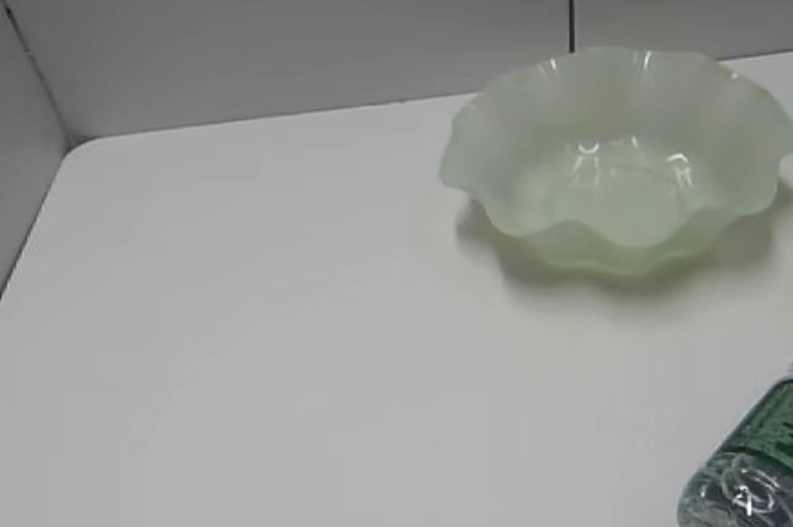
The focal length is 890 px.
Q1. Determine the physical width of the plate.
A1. Probably around 20.5 cm.

